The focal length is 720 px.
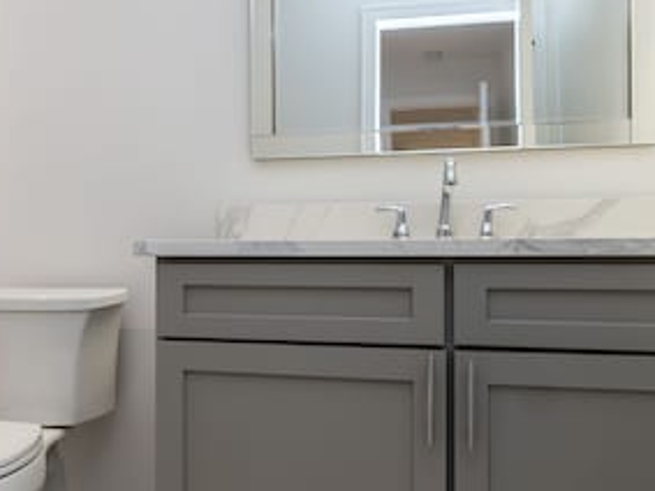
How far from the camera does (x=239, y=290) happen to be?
140cm

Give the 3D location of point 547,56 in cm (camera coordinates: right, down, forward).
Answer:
(55, -47, 188)

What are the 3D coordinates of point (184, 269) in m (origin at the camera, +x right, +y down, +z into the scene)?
(-0.29, 0.05, 1.41)

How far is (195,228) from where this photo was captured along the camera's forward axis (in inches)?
80.4

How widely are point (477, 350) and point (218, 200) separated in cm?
98

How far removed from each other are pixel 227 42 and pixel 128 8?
33cm

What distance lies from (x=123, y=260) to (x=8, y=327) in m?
0.40

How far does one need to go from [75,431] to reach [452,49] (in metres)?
1.53

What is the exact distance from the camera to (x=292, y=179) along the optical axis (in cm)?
201

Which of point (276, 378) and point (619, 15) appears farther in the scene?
point (619, 15)

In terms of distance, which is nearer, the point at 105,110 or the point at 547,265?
the point at 547,265

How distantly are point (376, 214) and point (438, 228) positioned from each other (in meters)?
0.17

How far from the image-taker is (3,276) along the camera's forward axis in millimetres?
2153

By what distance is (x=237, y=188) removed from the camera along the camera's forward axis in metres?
2.03

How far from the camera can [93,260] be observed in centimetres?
209

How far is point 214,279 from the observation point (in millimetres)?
1401

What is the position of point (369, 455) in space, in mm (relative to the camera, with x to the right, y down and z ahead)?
(71, 381, 1323)

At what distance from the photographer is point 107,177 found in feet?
6.87

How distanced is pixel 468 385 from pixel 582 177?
0.82 metres

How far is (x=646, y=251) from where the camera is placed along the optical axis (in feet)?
4.08
